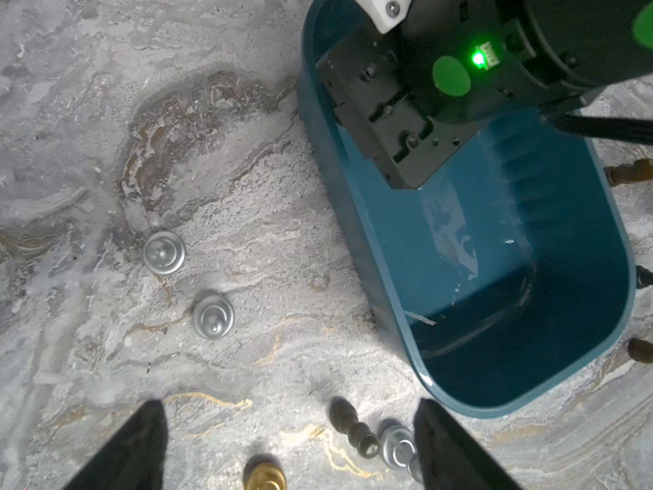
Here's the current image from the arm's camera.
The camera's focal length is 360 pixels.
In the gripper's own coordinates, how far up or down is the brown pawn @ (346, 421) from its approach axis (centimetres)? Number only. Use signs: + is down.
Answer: 11.3
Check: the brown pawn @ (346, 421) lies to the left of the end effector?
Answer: No
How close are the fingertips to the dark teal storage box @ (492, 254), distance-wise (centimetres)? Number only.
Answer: 23.1
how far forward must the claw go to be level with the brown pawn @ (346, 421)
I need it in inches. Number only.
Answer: 3.1
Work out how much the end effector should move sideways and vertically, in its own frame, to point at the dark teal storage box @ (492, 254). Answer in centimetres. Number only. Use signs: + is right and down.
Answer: [15.0, 5.7]
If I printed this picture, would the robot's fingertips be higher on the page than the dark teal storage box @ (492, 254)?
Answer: No
